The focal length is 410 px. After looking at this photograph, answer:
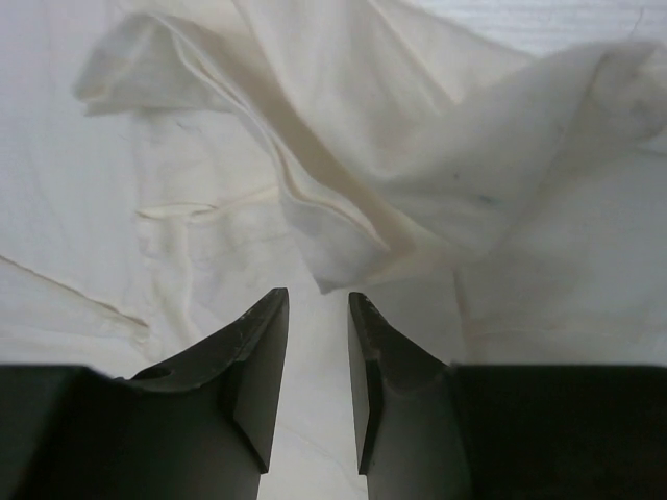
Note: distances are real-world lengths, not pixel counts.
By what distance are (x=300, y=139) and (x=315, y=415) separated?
16.2 cm

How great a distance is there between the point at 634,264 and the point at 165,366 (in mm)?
149

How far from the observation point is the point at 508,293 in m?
0.161

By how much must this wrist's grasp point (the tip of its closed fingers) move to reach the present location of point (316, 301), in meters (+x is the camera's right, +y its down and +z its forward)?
(-0.002, 0.006, 0.054)

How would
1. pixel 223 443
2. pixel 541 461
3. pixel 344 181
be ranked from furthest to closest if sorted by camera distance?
pixel 344 181
pixel 223 443
pixel 541 461

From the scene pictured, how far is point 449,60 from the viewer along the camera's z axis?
14.0cm

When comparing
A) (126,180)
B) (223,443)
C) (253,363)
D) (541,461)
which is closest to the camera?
(541,461)

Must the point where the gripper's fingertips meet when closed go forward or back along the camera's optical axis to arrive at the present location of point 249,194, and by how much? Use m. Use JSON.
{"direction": "forward", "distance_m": 0.047}

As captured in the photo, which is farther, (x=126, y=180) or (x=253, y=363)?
(x=126, y=180)

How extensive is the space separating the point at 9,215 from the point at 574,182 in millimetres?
358

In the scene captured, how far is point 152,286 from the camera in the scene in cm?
25.4

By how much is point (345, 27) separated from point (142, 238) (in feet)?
0.561

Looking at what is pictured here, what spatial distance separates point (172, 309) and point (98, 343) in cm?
10.2

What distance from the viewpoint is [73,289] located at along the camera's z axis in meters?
0.296

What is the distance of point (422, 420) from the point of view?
0.048 metres

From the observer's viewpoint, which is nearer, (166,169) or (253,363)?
(253,363)

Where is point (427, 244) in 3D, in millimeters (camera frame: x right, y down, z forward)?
(36, -5, 157)

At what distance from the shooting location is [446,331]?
178 mm

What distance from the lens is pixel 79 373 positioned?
3.6 centimetres

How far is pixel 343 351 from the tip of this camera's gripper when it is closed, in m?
0.068

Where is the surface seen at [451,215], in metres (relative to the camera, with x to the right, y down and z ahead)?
(0.033, -0.011, 0.113)

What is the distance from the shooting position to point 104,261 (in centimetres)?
26.7

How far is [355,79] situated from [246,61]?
4.4 centimetres

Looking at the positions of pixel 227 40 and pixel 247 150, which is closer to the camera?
pixel 227 40

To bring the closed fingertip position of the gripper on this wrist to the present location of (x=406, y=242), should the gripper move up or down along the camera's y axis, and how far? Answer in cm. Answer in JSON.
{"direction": "up", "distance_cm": 2.2}

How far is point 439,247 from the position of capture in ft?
0.515

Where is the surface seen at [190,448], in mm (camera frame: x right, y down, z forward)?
(-21, 28, 59)
